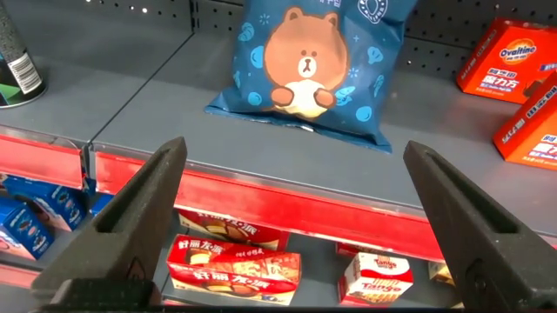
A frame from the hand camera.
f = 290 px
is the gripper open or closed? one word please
open
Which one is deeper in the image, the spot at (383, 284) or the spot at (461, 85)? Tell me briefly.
The spot at (383, 284) is further away.
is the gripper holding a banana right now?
no, there's no banana in the gripper.
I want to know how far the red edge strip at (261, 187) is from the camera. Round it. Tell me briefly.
About 27cm from the camera.
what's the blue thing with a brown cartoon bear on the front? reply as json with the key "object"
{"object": "snack bag"}
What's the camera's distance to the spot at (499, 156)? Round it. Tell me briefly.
Maybe 34cm.
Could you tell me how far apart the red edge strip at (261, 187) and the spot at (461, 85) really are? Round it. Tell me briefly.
I'd say 39cm.
